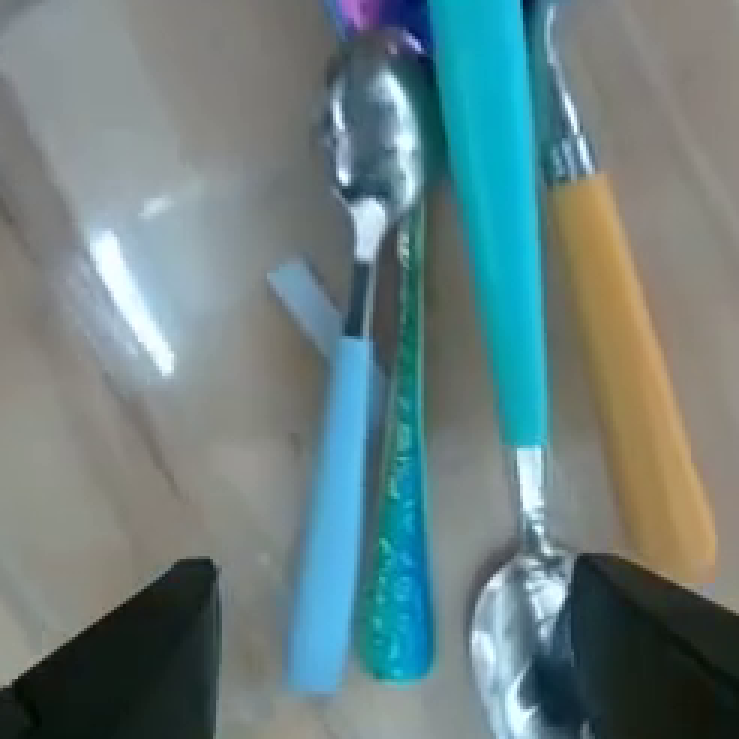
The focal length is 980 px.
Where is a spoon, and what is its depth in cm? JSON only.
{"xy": [374, 100], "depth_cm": 21.6}
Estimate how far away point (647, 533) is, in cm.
23.5
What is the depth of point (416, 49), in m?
0.21
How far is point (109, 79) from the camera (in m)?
0.23
